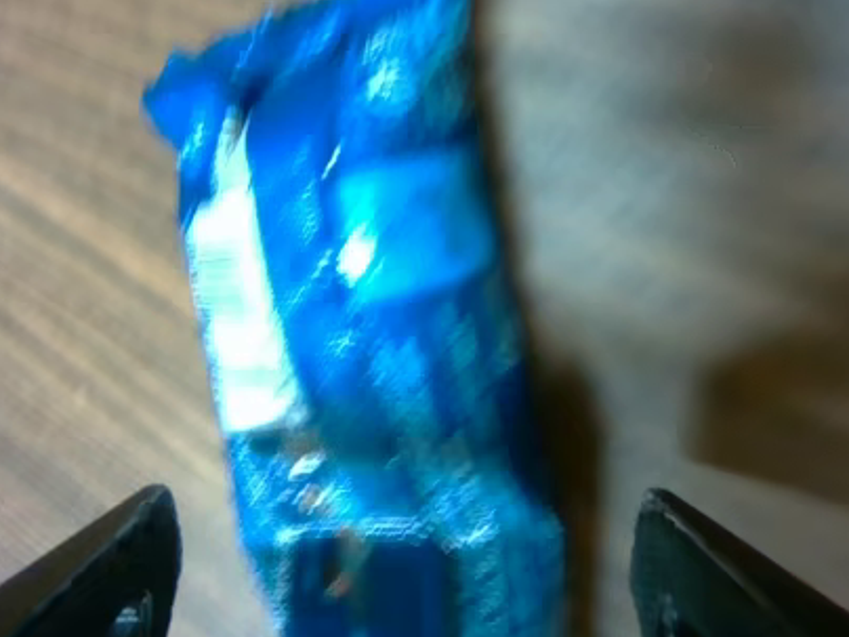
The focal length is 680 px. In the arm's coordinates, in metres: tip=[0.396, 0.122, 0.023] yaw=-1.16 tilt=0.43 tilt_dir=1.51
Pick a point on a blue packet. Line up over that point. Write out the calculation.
Blue packet: pixel (316, 112)
Spot straight below the gripper: (409, 511)
Offset right in the picture ≈ -0.014 m
Offset up in the picture ≈ 0.055 m
Picture right, in the arm's axes = (cos(yaw), sin(yaw)) = (cos(-1.16), sin(-1.16)) = (0.399, -0.917)
Picture up, in the arm's axes = (-sin(yaw), cos(yaw)) = (0.917, 0.399)
Move = offset right * picture right + offset up * picture up = -0.014 * (0.399, -0.917) + 0.055 * (0.917, 0.399) = (0.045, 0.035) m
New position = tip + move = (0.396, 0.122) + (0.045, 0.035) = (0.441, 0.157) m
Length of the move = sqrt(0.045^2 + 0.035^2) = 0.057 m
Lined up before moving (within 0.02 m)? 0.057 >= 0.02, so no
